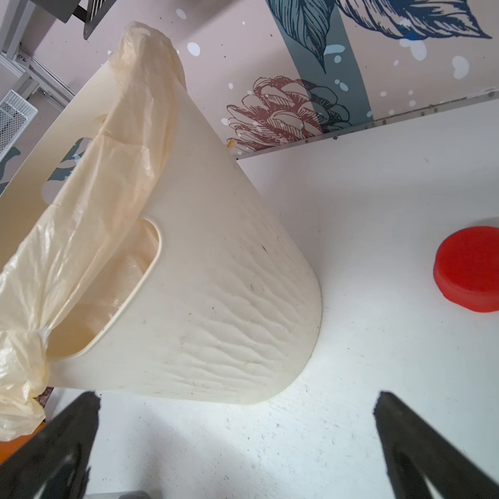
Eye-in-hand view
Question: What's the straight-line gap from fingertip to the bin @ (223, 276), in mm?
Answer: It measures 107 millimeters.

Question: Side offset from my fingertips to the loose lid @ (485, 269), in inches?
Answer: 8.5 inches to the right, more or less.

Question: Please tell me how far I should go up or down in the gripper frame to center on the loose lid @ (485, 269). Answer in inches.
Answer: It's 1.5 inches down.

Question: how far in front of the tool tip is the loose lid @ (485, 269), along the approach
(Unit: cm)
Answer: Close to 14.8 centimeters.

